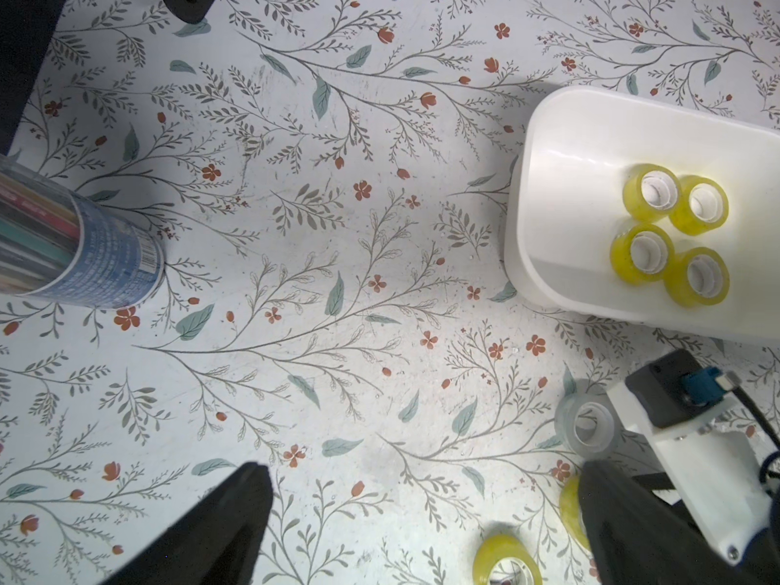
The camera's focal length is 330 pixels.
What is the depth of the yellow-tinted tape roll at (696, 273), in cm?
27.7
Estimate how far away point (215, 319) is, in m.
0.265
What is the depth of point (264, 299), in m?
0.271
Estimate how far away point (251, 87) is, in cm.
29.7
